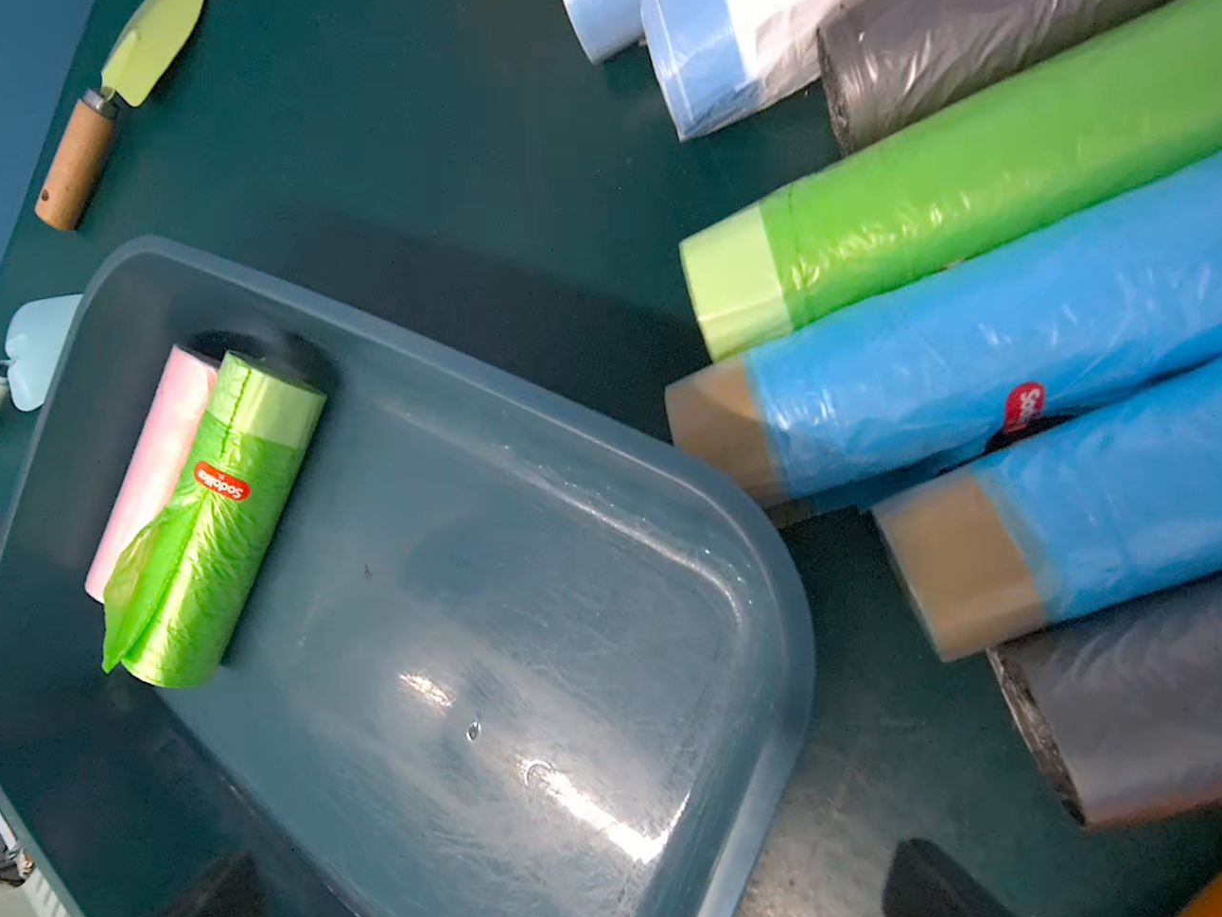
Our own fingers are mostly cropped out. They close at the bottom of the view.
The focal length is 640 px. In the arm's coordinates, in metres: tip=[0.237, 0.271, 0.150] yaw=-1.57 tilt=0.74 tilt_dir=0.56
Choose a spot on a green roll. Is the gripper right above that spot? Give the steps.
Green roll: at (1199, 77)
Spot straight below the gripper: (735, 758)
Error right in the image ≈ 0.121 m
Error up in the image ≈ 0.163 m
Image right, in the arm's axes = (cos(yaw), sin(yaw)) = (cos(-1.57), sin(-1.57)) = (0.001, -1.000)
Image up, in the arm's axes = (-sin(yaw), cos(yaw)) = (1.000, 0.001)
Move = error right × image right + error up × image up = 0.121 × (0.001, -1.000) + 0.163 × (1.000, 0.001) = (0.163, -0.121) m
New position = tip + move = (0.237, 0.271) + (0.163, -0.121) = (0.400, 0.150) m
Length of the move = √(0.163² + (-0.121)²) = 0.203 m
Lined up (within 0.02 m)? 0.203 ≥ 0.02, so no
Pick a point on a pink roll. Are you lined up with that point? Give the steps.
Pink roll: at (190, 377)
Spot straight below the gripper: (735, 758)
Error right in the image ≈ -0.245 m
Error up in the image ≈ 0.153 m
Image right, in the arm's axes = (cos(yaw), sin(yaw)) = (cos(-1.57), sin(-1.57)) = (0.001, -1.000)
Image up, in the arm's axes = (-sin(yaw), cos(yaw)) = (1.000, 0.001)
Move = error right × image right + error up × image up = -0.245 × (0.001, -1.000) + 0.153 × (1.000, 0.001) = (0.153, 0.245) m
New position = tip + move = (0.237, 0.271) + (0.153, 0.245) = (0.390, 0.516) m
Length of the move = √(0.153² + 0.245²) = 0.289 m
Lined up (within 0.02 m)? 0.289 ≥ 0.02, so no
